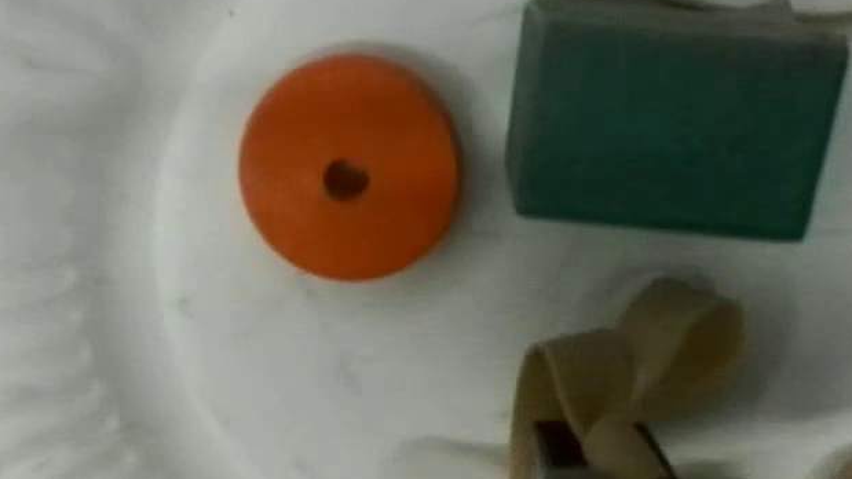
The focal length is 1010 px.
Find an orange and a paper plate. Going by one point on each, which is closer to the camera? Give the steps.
Orange: pixel (347, 142), depth ≈ 17.2 cm
Paper plate: pixel (182, 403), depth ≈ 19.4 cm
Compare the depths: 17.2 < 19.4
Closer to the camera: orange
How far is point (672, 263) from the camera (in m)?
0.182
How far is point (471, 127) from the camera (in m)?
0.175
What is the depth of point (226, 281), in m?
0.185
